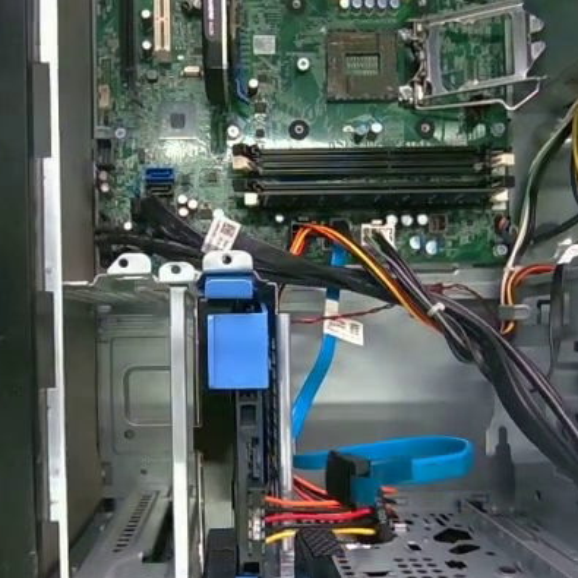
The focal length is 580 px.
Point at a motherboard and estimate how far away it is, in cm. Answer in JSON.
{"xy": [255, 107], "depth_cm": 34.5}
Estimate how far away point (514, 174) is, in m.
0.353
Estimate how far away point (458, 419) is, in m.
0.364
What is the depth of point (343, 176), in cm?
33.7
